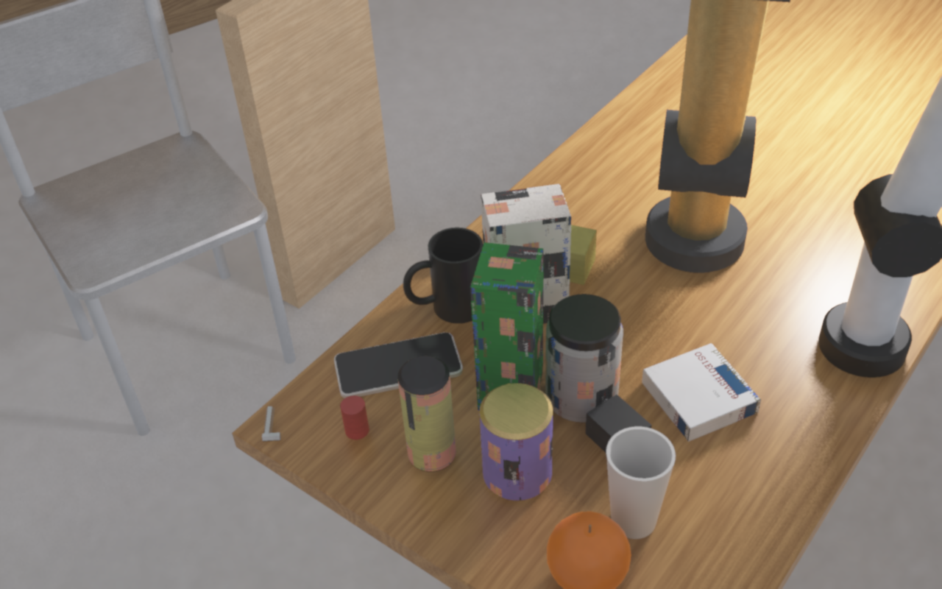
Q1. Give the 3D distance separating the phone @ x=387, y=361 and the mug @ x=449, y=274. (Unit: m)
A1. 0.13 m

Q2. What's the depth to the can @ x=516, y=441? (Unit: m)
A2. 1.04 m

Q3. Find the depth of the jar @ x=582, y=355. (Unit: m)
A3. 1.11 m

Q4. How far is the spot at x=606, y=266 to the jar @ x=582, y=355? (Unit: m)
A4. 0.29 m

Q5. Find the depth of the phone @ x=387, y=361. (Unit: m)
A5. 1.26 m

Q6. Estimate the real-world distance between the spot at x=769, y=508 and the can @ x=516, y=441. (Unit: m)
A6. 0.28 m

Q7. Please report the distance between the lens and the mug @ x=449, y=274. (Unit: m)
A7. 1.26 m

